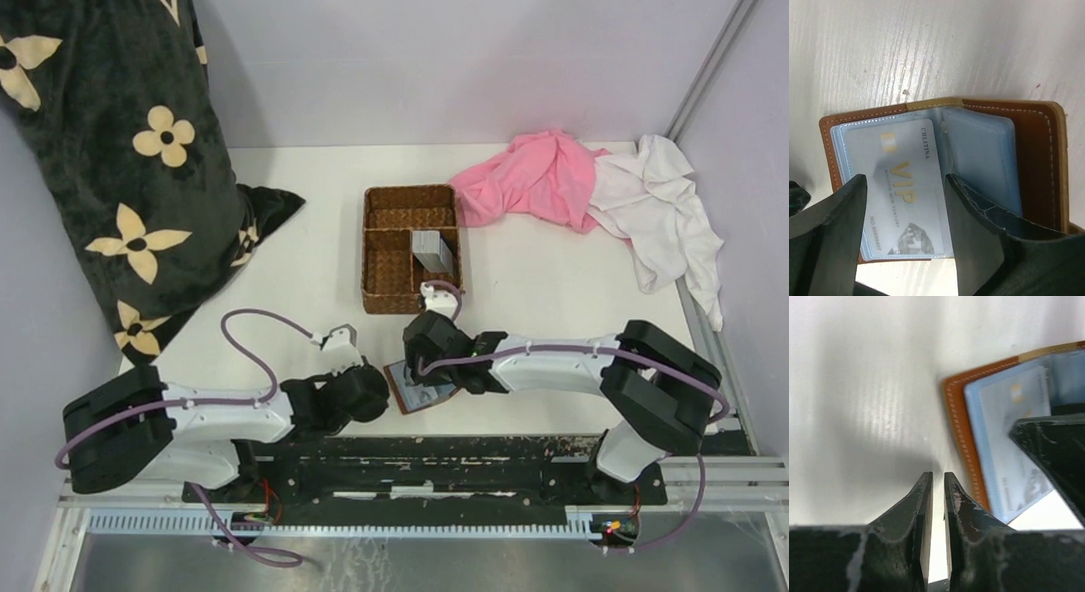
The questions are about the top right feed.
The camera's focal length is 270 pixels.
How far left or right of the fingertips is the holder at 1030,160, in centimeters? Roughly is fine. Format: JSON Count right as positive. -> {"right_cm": 5}
